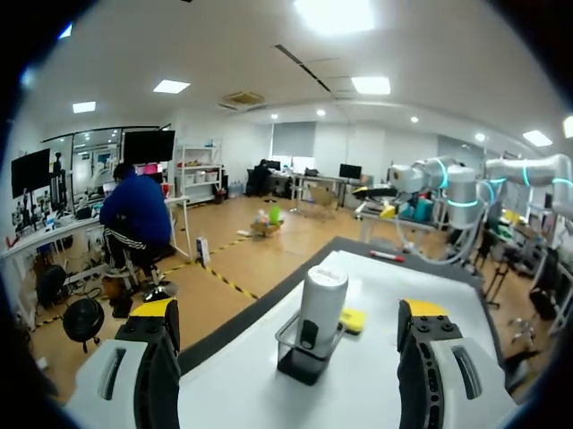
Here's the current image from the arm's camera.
The depth of the point at [213, 218] is 3.44 metres.
The camera is separated from the point at [264, 303] by 0.42 metres.
The point at [298, 126] lies at roughly 5.27 metres from the camera.
Of the point at [247, 216] and the point at [226, 245], the shallower in depth is the point at [226, 245].
The range from the camera to the point at [190, 104] is 3.41 metres.
The camera is separated from the point at [302, 231] by 3.12 metres.
